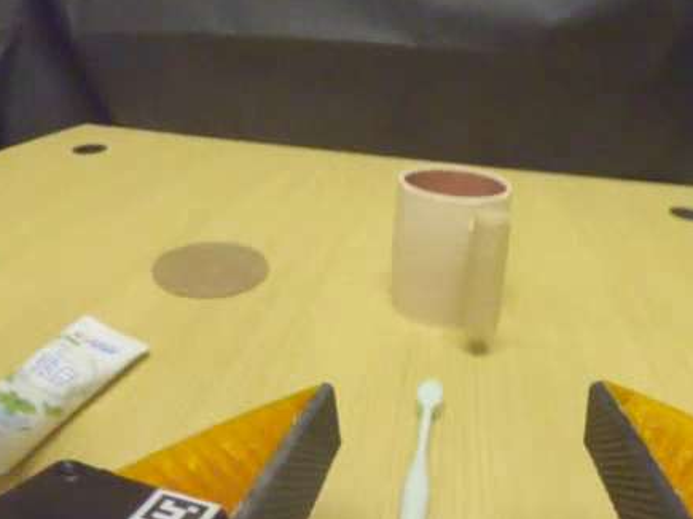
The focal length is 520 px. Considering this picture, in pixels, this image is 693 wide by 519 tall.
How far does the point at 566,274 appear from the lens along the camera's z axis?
0.408 m

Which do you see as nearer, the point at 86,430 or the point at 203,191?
the point at 86,430

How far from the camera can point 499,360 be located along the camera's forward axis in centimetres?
30.5

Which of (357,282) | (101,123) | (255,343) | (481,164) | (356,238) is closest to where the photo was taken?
(255,343)

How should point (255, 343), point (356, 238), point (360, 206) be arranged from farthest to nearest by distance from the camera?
1. point (360, 206)
2. point (356, 238)
3. point (255, 343)

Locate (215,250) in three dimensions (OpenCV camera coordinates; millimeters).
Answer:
(-116, -5, 442)

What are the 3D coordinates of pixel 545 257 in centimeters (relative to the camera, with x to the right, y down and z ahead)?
(18.0, 0.1, 44.1)

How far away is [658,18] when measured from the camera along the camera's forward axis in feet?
1.681

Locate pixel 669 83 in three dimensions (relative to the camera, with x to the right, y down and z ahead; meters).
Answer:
(0.444, -0.269, 0.561)

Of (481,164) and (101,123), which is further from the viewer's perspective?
(101,123)

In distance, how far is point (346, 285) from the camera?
0.397m

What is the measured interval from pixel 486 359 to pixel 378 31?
1.789 feet

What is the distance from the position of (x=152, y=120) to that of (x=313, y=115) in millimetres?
310

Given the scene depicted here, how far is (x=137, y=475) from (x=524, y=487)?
18.1cm

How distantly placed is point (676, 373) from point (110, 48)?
3.110ft

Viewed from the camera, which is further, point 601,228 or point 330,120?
point 330,120

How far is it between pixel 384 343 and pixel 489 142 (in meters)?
0.484

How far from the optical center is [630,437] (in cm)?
10.5

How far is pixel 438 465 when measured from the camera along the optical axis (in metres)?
0.229

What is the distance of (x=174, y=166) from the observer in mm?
659

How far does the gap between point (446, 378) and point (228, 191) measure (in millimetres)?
387

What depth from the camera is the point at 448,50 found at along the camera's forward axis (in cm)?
62.6

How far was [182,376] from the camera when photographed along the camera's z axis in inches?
11.31
